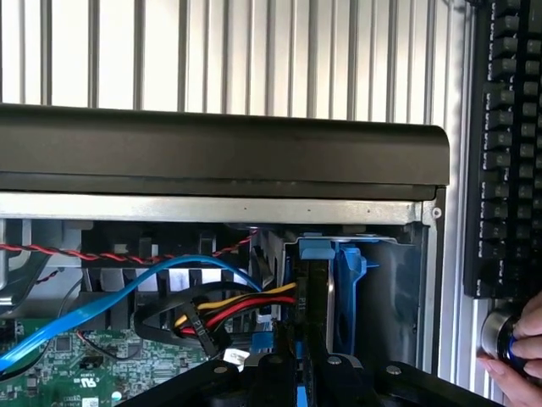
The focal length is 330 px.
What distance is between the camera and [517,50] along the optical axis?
12.06 inches

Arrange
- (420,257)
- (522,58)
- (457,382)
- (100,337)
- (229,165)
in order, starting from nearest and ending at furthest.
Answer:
(229,165), (420,257), (100,337), (522,58), (457,382)

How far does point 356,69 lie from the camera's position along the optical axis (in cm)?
32.4

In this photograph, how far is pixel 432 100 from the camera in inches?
13.13

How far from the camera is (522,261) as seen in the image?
0.313 meters

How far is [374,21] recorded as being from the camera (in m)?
0.325

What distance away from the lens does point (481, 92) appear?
32.1 cm

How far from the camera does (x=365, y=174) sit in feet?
0.492

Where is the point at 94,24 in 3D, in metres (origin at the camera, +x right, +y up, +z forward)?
(-0.158, 0.165, 0.296)

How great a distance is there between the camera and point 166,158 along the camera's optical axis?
141 mm

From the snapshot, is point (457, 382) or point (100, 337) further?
point (457, 382)

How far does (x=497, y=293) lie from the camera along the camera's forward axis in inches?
12.47

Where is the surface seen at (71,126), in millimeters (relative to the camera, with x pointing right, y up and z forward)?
(-83, 34, 138)

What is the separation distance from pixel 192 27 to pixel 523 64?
310 millimetres

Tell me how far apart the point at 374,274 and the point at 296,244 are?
0.069 metres

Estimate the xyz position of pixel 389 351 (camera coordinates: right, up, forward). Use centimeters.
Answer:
(7.1, -8.6, 19.7)

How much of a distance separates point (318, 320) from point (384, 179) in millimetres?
77

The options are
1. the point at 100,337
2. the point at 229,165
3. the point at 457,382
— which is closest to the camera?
the point at 229,165

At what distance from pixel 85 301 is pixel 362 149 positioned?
18.9 centimetres

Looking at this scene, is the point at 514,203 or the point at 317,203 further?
the point at 514,203

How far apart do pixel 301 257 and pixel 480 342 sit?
0.303 m

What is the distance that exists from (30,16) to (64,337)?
28.1cm

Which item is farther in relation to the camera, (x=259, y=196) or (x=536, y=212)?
(x=536, y=212)
